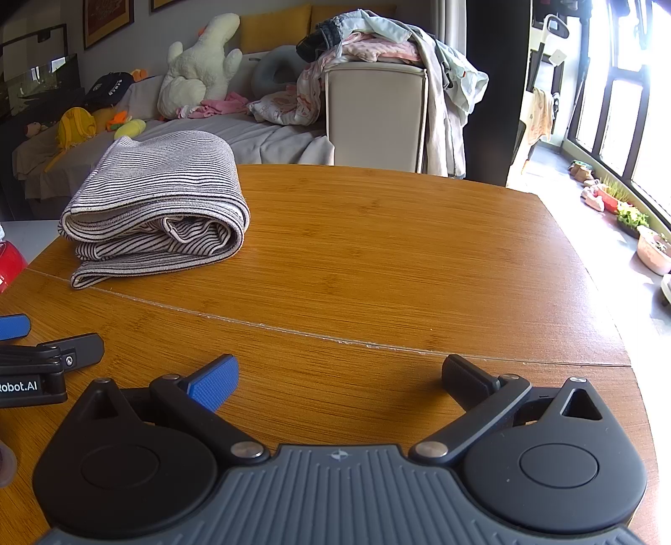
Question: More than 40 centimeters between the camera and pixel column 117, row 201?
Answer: no

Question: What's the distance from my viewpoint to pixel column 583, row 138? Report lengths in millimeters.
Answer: 2405

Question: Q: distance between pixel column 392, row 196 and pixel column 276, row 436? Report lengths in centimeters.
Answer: 25.1

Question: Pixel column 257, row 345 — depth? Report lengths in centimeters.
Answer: 16.6

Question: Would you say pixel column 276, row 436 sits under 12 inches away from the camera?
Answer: yes

